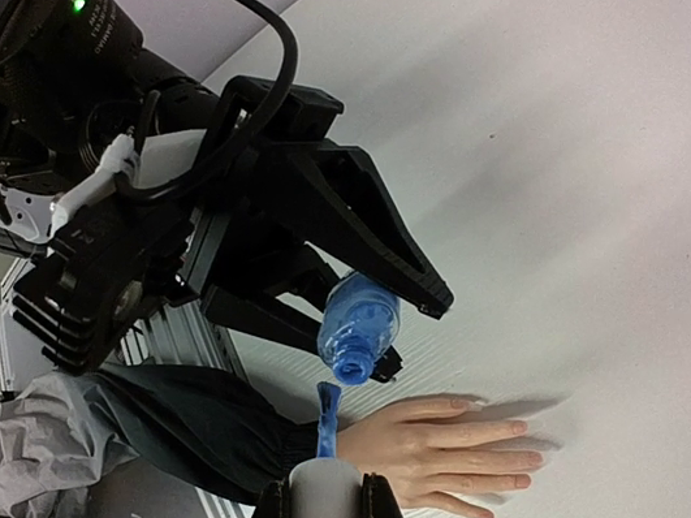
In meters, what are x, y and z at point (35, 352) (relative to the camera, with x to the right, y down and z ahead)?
(-0.530, 0.157, 0.628)

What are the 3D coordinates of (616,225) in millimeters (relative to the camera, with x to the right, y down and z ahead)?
(222, -28, 321)

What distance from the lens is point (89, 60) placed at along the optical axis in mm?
143

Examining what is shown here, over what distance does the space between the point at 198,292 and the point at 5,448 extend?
1.769 ft

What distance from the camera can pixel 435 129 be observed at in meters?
0.410

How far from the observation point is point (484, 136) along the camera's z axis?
1.271ft

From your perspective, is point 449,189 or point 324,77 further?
point 324,77

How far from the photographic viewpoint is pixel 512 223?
361 mm

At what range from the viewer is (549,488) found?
29.8cm

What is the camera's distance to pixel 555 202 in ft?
1.141

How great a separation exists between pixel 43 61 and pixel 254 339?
0.356m

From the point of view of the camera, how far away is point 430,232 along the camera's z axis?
39.2 cm

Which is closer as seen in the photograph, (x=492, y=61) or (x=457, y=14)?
(x=492, y=61)

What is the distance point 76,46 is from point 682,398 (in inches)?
16.91

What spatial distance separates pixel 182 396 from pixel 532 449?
0.312m

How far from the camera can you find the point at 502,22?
401mm

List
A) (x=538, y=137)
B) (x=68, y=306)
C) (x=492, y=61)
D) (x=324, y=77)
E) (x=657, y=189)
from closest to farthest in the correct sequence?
(x=68, y=306) → (x=657, y=189) → (x=538, y=137) → (x=492, y=61) → (x=324, y=77)

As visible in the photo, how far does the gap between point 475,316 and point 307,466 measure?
0.956 ft

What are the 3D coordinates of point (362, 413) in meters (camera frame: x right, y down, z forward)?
(0.016, 0.137, 0.382)

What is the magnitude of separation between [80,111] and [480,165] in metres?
0.324

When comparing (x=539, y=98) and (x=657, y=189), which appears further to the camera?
(x=539, y=98)

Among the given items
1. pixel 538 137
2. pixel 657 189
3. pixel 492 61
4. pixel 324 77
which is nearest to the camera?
pixel 657 189

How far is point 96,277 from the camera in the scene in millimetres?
90
